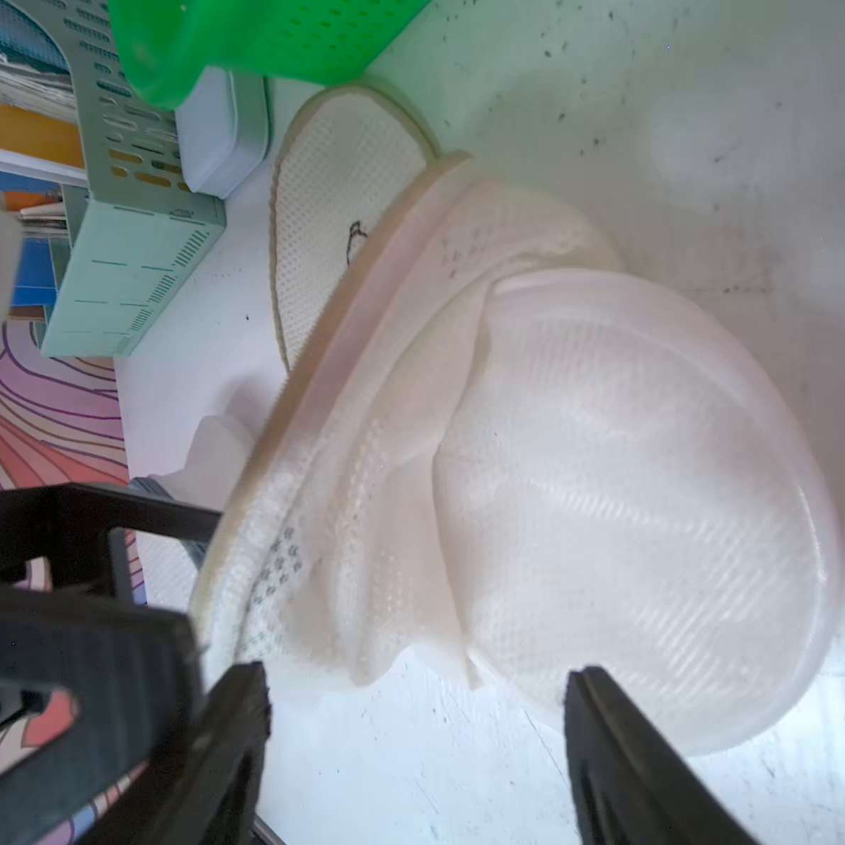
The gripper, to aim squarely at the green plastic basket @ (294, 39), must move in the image up.
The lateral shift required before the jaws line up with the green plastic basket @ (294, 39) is two inches left.
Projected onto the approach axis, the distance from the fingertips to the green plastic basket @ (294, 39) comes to seven inches.
